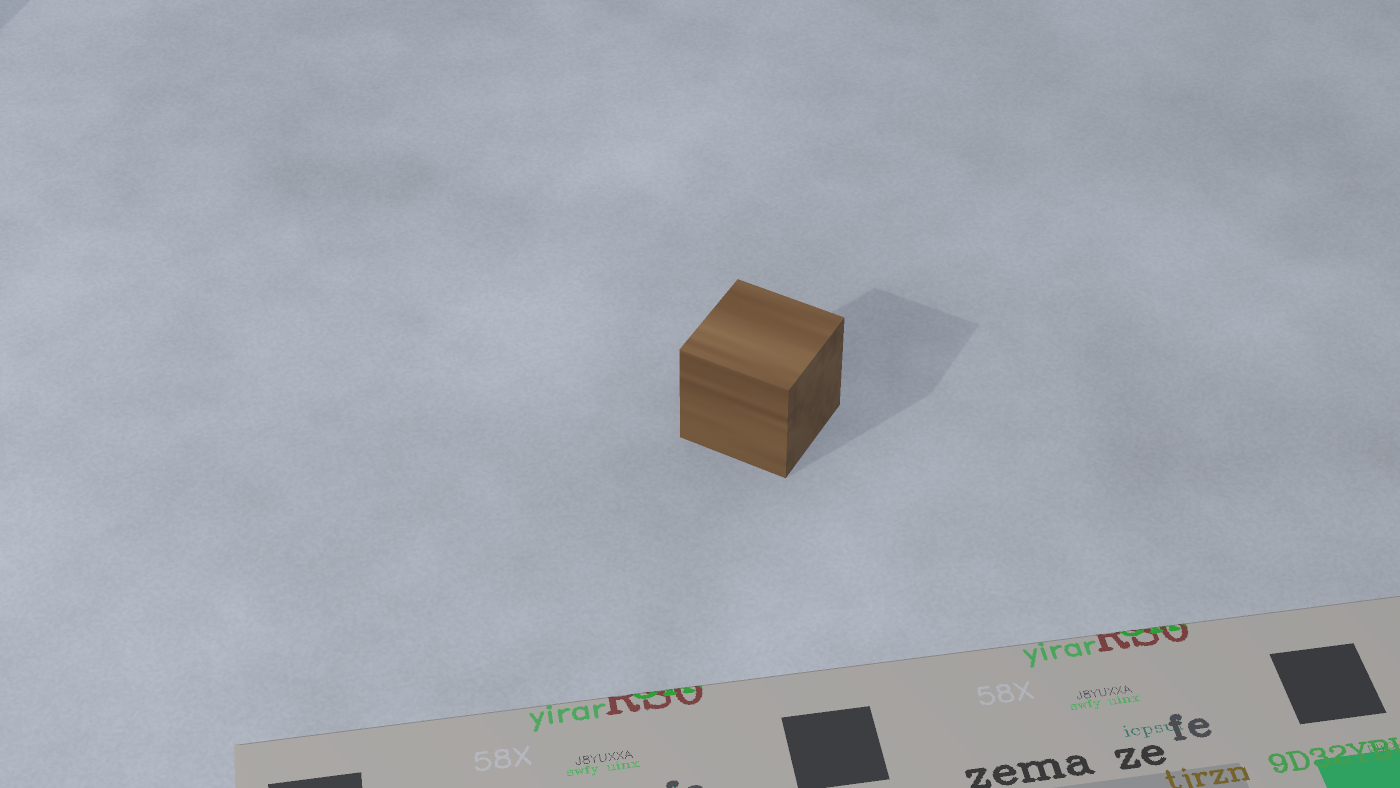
**Which object has the greater depth, the block at <760, 377> or the spot at pixel <559, 762>?
A: the block at <760, 377> B: the spot at pixel <559, 762>**
A

**Quick check: how far is the spot at pixel <1260, 787> from the block at <760, 377>?
A: 16.5 cm B: 8.0 cm**
A

**What distance is the spot at pixel <701, 3> from the camera at?
A: 140.4 cm B: 87.5 cm C: 54.5 cm**
C

**For this image, determine the depth of the spot at pixel <581, 145>.
A: 26.6 cm B: 50.7 cm**
B

